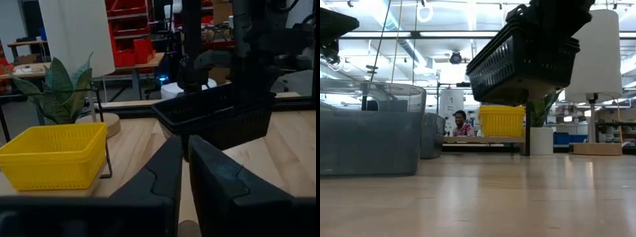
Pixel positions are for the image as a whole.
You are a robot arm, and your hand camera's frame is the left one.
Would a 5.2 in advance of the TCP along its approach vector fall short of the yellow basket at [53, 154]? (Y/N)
Y

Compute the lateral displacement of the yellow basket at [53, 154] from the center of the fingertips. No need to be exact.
Looks like 0.18 m left.

